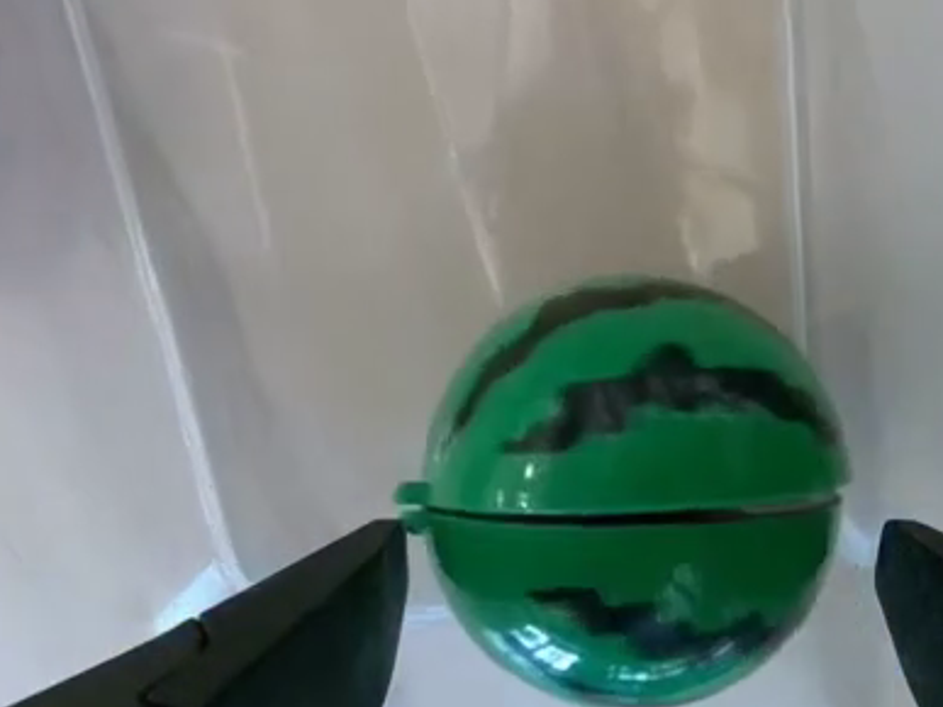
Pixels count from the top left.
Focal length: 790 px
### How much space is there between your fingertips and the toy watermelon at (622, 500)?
Approximately 0.8 in.

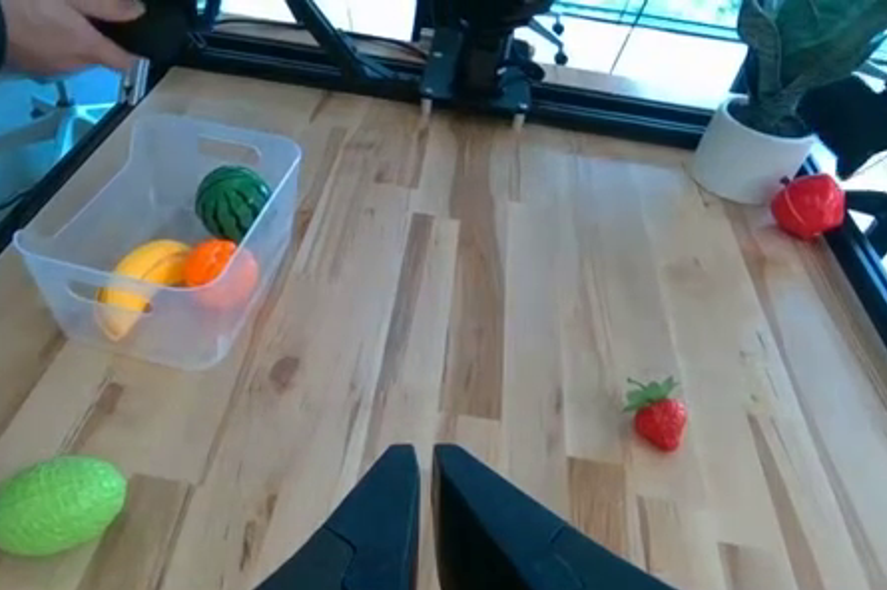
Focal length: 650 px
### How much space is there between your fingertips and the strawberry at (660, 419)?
Approximately 14.6 in.

